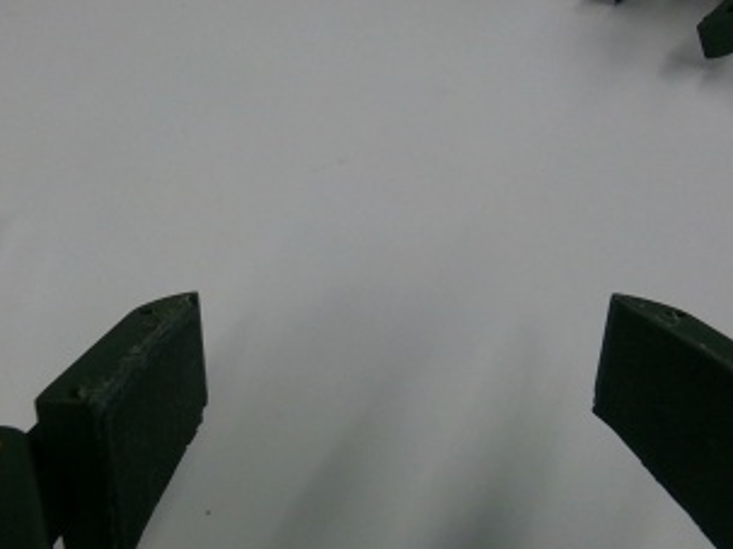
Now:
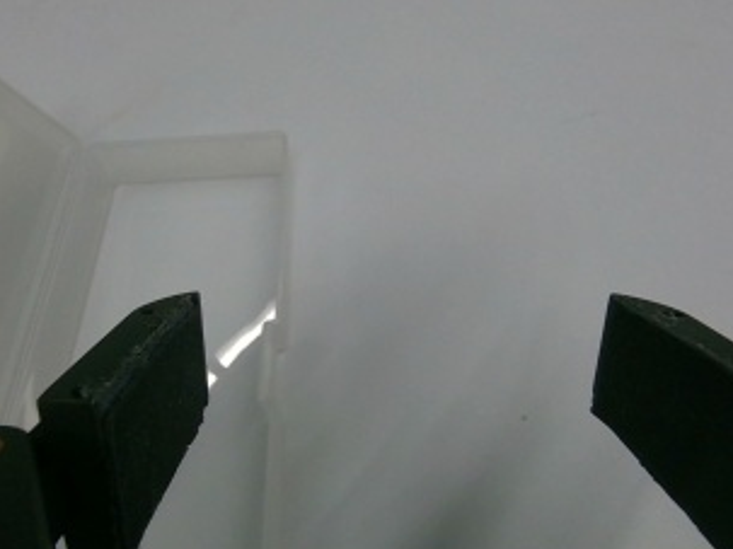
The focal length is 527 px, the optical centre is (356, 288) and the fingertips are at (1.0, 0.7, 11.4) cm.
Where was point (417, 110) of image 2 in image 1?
[150, 167]
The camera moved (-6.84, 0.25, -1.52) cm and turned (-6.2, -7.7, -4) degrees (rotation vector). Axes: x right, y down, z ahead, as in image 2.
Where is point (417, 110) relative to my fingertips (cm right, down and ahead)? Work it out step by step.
Same point in image 1: (150, 167)
Lens distortion: small
Corrected for the turn = (150, 167) rotated by (6.2, 7.7, 4) degrees = (234, 100)
Parallax in x = 234 - 417 = -183 px
Pixels from centre = 234 - 356 = -122 px
Depth = (focal length * move right - pixels from centre * move ahead) / parallax = (527 * (-6.84) - (-122) * (-1.52)) / (-183) = (-3604.68 - 185.44) / (-183) = -3790.12 / (-183) = 20.7 cm
Right of the camera = (x - centre x) * depth / focal length = (417 - 356) * 20.7 / 527 = 2.4 cm
Down from the camera = (y - centre y) * depth / focal length = (110 - 288) * 20.7 / 527 = -7.0 cm
Offset = (right, down, depth) - fingertips = (2.4, -7.0, 20.7) - (1.0, 0.7, 11.4) = (1.4, -7.7, 9.3) cm
Between the fingers? no
